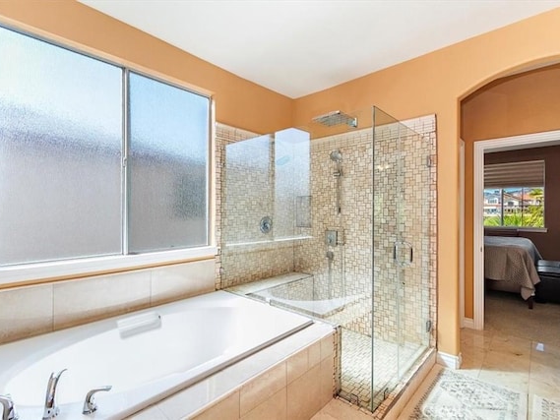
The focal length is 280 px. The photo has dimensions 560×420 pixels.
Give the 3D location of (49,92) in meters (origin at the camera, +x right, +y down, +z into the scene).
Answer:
(-1.46, -0.74, 1.87)

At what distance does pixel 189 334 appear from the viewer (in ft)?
6.86

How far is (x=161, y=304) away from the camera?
88.4 inches

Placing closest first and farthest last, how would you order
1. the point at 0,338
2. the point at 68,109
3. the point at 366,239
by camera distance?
the point at 0,338 < the point at 68,109 < the point at 366,239

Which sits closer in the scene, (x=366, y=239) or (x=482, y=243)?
(x=366, y=239)

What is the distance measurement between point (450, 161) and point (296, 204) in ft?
5.00

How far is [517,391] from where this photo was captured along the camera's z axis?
6.12 ft

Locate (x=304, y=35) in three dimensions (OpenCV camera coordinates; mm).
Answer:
(192, -1334, 2168)

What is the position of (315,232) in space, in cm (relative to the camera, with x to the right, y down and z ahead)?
(39, 24, 303)

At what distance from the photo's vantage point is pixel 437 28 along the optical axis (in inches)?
79.3

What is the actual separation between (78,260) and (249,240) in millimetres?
1429

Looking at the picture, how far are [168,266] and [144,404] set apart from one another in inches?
49.9

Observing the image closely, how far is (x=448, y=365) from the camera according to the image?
2.21 meters

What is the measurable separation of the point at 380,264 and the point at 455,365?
1024 millimetres

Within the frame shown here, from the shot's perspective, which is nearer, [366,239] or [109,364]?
[109,364]

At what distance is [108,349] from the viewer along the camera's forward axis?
1.73 m

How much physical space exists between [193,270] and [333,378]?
1.39 m

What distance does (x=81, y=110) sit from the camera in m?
1.99

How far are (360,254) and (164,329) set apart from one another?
168 centimetres

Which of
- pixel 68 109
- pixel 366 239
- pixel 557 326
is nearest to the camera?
pixel 68 109

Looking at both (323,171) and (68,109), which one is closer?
(68,109)

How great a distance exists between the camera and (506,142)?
8.99ft

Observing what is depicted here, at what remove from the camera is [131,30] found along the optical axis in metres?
2.12
